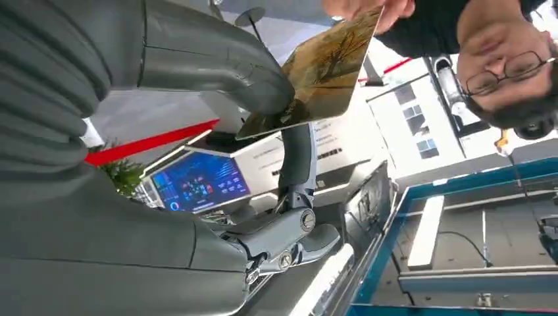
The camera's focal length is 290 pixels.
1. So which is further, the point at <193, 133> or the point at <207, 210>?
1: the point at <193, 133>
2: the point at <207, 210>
2: the point at <207, 210>
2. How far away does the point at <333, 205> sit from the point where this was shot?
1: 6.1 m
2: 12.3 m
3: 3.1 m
1: 6.1 m
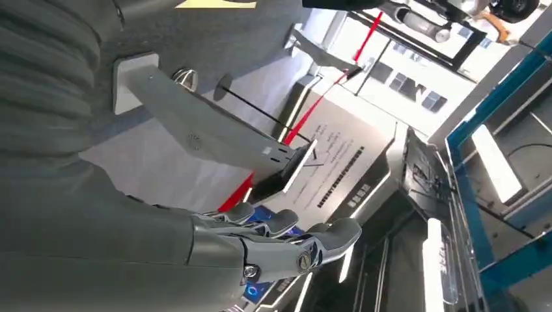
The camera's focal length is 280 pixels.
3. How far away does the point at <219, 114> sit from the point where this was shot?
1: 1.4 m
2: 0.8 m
1: 1.4 m
